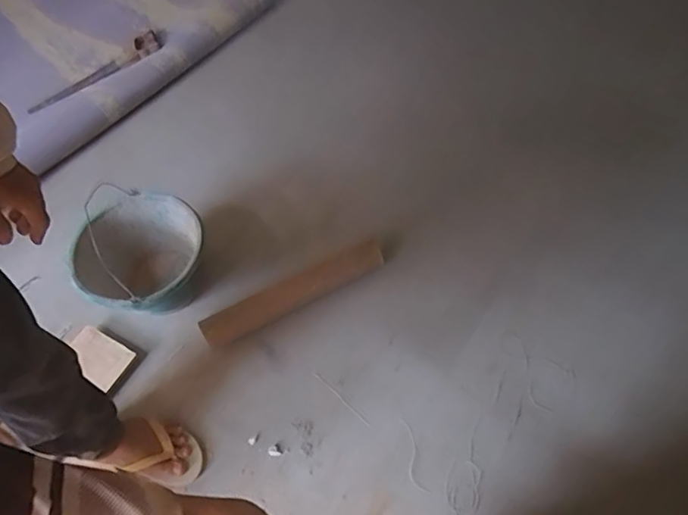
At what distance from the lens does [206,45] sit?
1515 millimetres

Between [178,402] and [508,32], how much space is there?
107.4 centimetres

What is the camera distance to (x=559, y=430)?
963 mm

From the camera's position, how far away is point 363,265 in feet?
3.774

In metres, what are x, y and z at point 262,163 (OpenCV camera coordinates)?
(-0.225, -0.258, 1.380)

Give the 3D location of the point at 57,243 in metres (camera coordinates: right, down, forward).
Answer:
(-0.645, -0.032, 1.123)

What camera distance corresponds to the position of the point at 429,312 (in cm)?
103.7

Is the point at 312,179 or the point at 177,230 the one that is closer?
the point at 177,230

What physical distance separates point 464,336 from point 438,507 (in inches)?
12.74

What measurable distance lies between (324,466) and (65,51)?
4.672 feet

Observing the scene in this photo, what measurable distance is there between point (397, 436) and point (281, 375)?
267 mm

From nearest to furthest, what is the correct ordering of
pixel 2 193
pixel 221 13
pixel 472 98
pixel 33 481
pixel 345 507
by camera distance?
pixel 33 481 < pixel 2 193 < pixel 345 507 < pixel 472 98 < pixel 221 13

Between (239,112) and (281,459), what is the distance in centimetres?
95.3

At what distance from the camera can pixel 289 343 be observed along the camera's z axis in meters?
1.067

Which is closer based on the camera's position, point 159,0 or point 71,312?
point 71,312

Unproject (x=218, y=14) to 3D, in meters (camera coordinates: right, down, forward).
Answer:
(-0.392, -0.762, 1.562)

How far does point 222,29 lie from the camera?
5.048ft

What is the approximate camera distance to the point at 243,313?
1.105 metres

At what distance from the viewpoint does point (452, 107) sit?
4.381 feet

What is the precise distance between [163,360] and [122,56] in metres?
1.006

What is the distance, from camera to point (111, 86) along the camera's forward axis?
4.742ft

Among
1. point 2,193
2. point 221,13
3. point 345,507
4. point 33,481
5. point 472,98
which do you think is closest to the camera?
point 33,481

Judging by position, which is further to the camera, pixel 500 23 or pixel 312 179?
pixel 312 179
